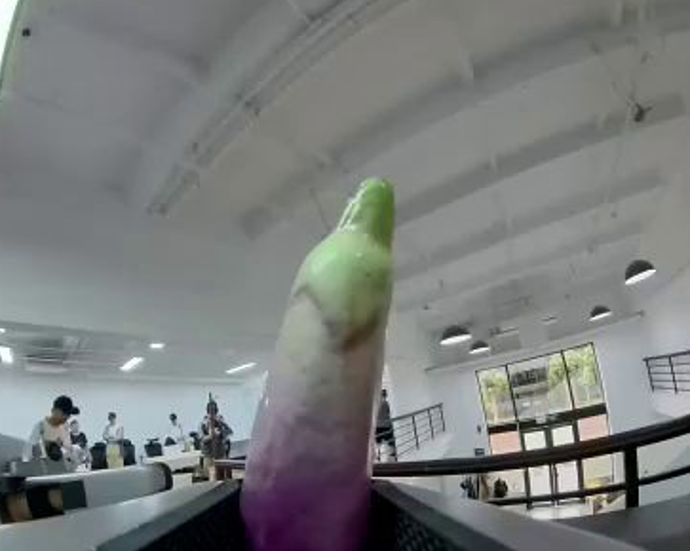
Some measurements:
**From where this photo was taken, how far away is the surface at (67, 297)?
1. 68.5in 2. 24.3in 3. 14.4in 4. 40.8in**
1

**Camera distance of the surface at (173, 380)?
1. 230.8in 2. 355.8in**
1

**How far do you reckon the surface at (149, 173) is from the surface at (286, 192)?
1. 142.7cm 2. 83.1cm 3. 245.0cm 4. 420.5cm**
1

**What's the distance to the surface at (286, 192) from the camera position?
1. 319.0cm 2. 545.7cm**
1

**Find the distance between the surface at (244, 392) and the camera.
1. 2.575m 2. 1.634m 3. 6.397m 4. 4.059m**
3

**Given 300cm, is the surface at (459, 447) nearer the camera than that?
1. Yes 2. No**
2

